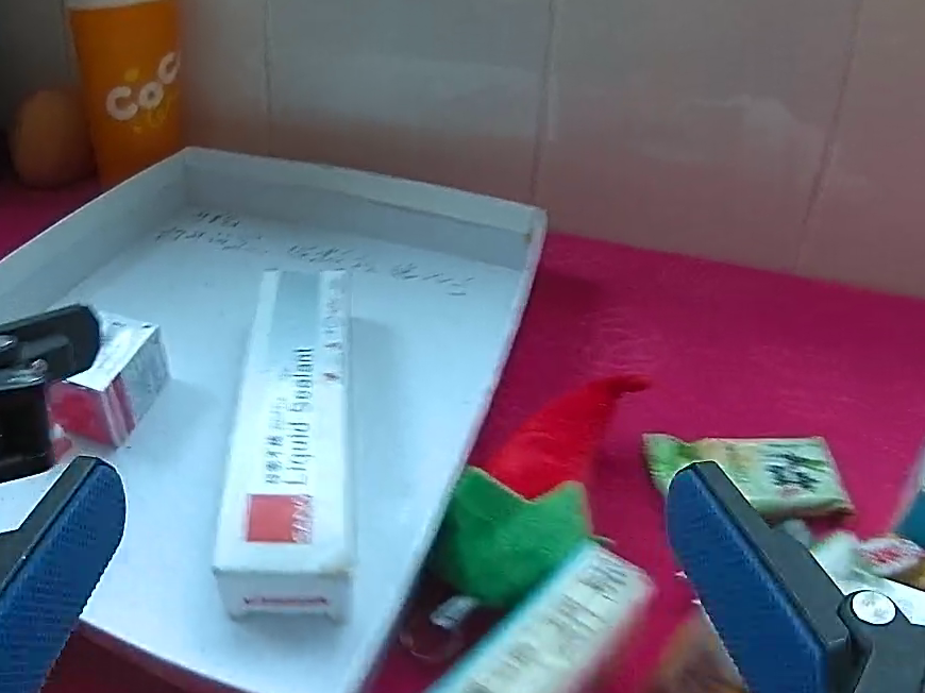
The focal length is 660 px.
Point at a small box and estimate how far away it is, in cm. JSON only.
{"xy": [286, 524], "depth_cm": 19.5}
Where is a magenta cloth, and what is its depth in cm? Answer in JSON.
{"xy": [841, 366], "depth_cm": 31.4}
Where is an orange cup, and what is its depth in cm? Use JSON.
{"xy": [121, 11], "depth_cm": 35.8}
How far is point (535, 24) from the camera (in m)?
0.38
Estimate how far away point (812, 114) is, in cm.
34.9
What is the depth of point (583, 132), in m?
0.40
